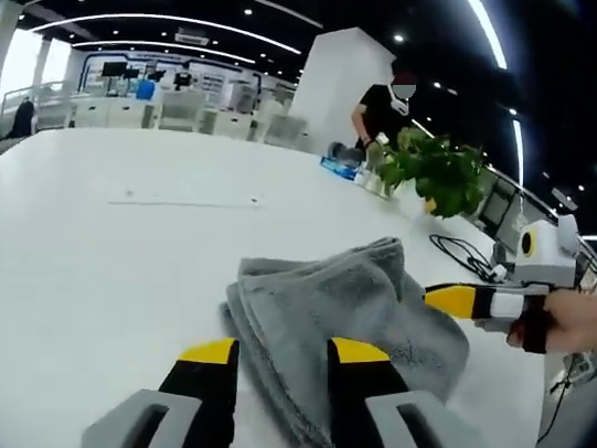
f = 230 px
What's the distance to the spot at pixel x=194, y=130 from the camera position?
7.4 ft

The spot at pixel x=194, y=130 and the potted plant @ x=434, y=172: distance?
7.9 ft

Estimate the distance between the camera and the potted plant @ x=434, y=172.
1.8 ft

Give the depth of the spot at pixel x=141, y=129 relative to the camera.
2.2 ft

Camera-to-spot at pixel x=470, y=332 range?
0.8 ft

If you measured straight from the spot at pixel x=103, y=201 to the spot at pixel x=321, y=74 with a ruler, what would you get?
12.5 ft

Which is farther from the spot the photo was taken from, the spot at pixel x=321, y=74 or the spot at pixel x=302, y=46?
the spot at pixel x=302, y=46

